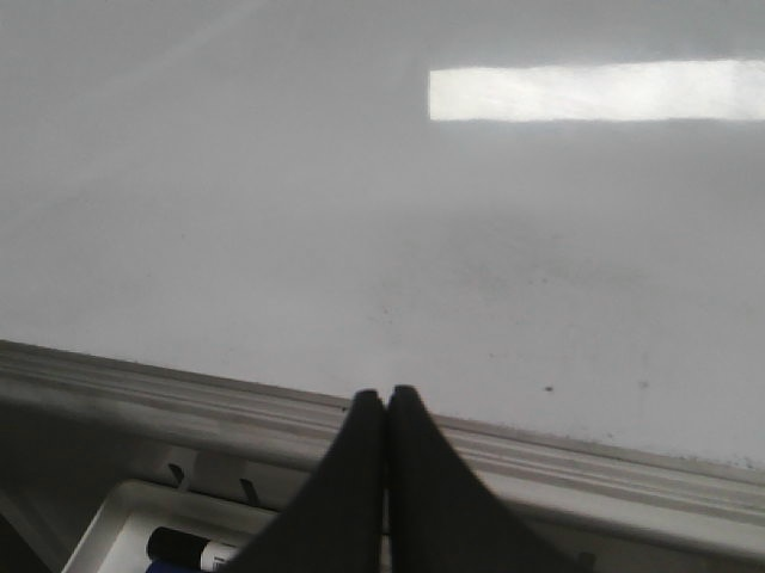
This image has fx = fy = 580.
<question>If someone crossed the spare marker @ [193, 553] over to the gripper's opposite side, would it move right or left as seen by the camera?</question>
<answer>right</answer>
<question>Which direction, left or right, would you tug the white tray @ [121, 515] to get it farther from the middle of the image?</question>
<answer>left</answer>
